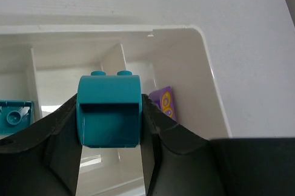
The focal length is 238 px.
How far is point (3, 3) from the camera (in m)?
0.270
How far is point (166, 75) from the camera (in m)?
0.308
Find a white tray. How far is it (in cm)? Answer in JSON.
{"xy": [196, 35], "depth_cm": 26.1}
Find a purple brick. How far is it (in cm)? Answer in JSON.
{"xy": [164, 103], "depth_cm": 28.6}
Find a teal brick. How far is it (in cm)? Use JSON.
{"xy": [13, 116], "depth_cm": 22.2}
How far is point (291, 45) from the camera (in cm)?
50.0
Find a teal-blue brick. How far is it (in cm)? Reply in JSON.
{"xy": [110, 97], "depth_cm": 11.6}
